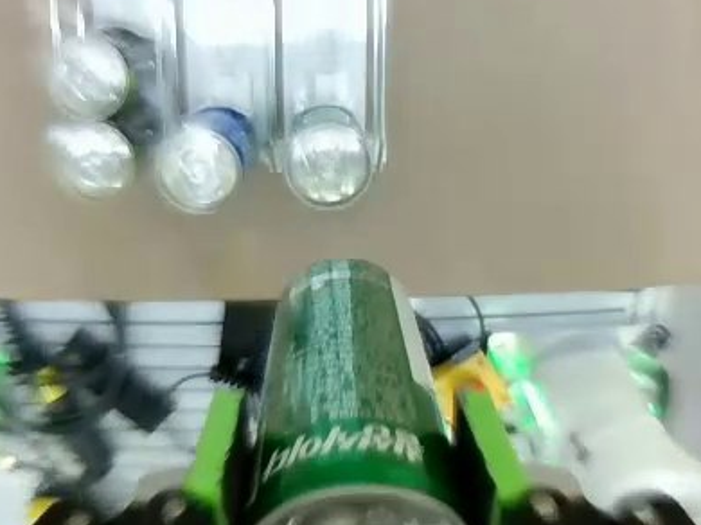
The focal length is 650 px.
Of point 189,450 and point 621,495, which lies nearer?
point 621,495

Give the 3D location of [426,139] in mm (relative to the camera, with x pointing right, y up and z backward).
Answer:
(61, 99, -518)

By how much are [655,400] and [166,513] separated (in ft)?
2.501

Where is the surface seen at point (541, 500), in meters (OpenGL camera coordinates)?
(0.035, -0.044, -0.112)

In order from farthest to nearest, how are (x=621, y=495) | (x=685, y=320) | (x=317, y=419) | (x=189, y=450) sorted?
1. (x=685, y=320)
2. (x=189, y=450)
3. (x=621, y=495)
4. (x=317, y=419)

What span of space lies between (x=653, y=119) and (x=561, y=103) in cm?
9.1

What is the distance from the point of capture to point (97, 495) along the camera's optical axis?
0.776 metres

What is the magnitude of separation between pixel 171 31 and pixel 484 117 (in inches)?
10.11

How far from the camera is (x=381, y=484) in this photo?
117 mm

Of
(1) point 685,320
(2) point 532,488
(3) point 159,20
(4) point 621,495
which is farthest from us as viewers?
(1) point 685,320

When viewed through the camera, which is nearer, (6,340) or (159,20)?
(159,20)

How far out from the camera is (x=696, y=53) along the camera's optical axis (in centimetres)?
50.0

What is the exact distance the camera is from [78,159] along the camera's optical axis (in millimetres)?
382

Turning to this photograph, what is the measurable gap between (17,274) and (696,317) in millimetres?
1680

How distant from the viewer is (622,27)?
0.489 meters

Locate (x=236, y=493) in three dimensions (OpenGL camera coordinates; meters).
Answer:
(-0.024, -0.049, -0.132)

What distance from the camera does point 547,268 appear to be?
57.0 cm

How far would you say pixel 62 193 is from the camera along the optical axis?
0.515 meters

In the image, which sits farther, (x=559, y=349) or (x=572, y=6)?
(x=559, y=349)

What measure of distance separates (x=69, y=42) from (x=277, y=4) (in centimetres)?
16.8

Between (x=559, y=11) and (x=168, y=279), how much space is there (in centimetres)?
39.7

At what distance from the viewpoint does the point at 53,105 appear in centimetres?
48.6

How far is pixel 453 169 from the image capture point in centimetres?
52.9
